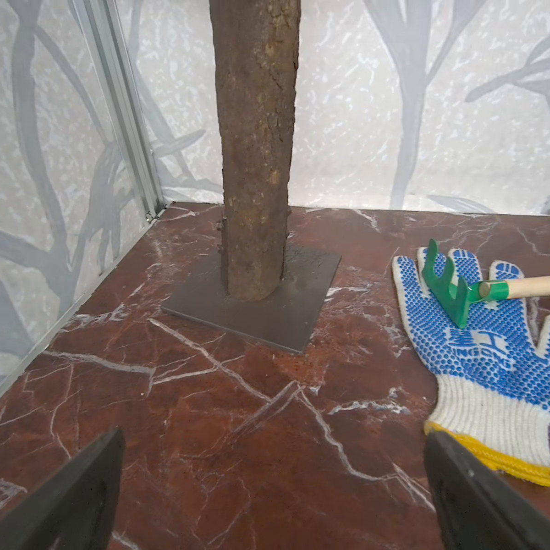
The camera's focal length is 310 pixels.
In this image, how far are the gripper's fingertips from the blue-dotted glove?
about 0.21 meters

